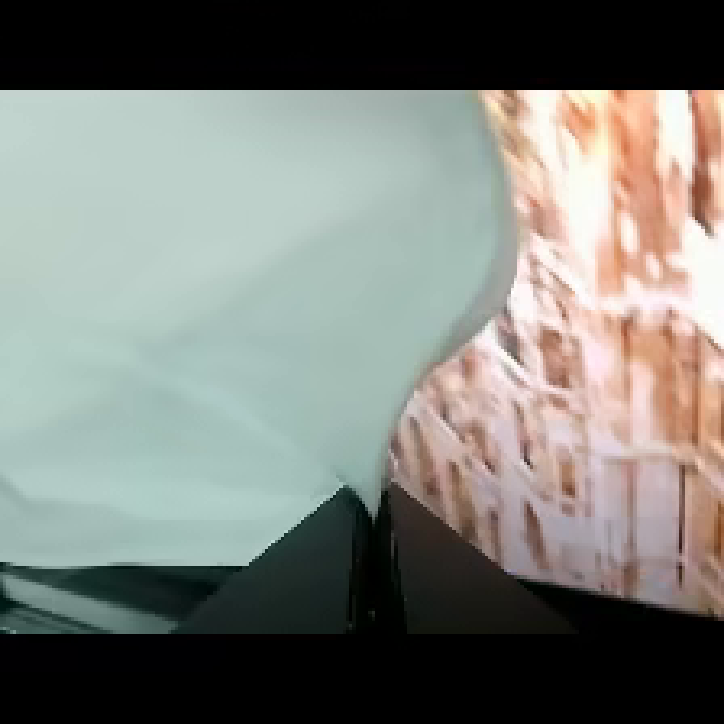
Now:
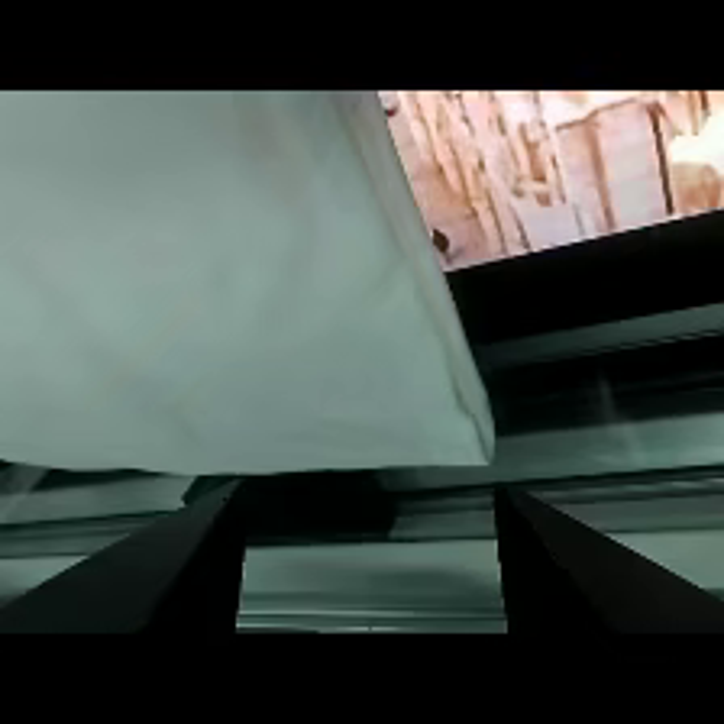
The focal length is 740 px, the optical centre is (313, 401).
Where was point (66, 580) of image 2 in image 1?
on the gripper
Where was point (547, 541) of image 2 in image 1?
on the gripper
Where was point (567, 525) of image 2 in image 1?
on the gripper
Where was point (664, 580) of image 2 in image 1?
on the gripper
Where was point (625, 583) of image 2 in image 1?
on the gripper
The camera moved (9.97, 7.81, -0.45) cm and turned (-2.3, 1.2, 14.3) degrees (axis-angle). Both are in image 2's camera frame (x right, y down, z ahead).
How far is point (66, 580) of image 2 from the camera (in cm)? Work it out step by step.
In image 1: it moves with the camera, so can't triangulate
Depth ≈ 11.8 cm
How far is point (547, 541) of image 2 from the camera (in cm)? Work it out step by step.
In image 1: it moves with the camera, so can't triangulate
Depth ≈ 14.4 cm
